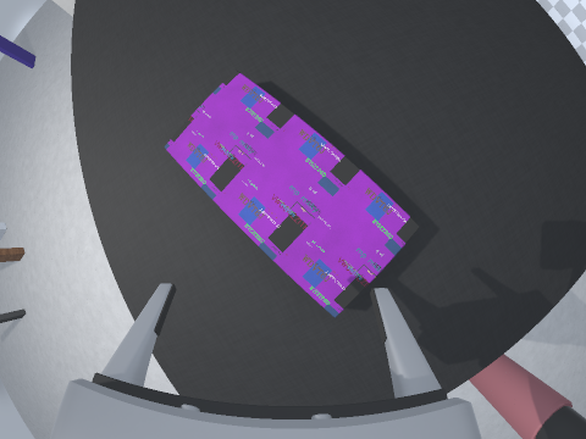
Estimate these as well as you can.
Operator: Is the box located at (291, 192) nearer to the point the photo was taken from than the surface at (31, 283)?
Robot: Yes
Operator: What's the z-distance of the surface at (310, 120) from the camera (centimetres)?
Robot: 23.1 centimetres
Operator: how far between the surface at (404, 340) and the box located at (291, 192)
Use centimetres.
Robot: 13.9 centimetres
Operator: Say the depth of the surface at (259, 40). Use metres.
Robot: 0.241 metres
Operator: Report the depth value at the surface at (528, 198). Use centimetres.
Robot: 19.9 centimetres
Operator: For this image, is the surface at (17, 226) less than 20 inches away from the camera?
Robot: No
